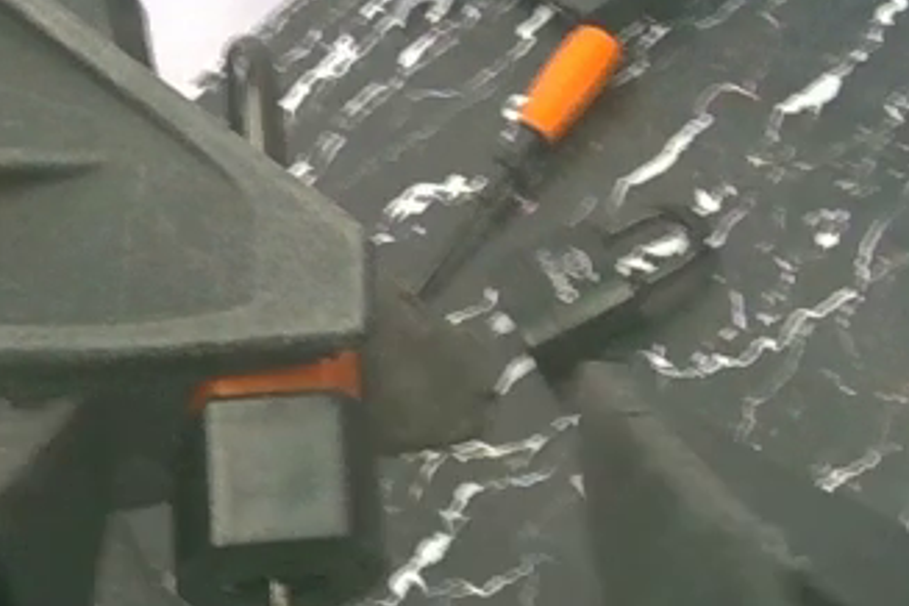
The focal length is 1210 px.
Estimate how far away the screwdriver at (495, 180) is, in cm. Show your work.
Real size ≈ 14.3 cm
Edge pixels: (428, 270), (607, 32)
Apparent size = √((607 - 428)² + (270 - 32)²) = 298 px
Depth = focal length · real size / apparent size = 1210 · 14.3 / 298 = 58.1 cm
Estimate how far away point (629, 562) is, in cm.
11.9
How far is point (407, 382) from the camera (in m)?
0.157
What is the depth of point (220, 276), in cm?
12.1
